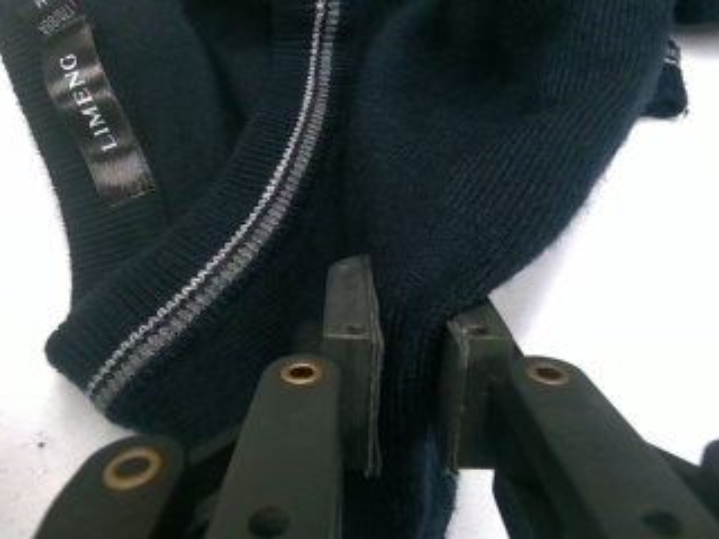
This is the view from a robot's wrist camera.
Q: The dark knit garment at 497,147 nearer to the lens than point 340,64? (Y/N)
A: Y.
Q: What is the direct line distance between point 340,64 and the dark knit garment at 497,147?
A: Roughly 0.076 metres.
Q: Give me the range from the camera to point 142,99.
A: Roughly 0.146 metres.
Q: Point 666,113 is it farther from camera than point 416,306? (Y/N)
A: Y.
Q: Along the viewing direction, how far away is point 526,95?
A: Roughly 0.109 metres.
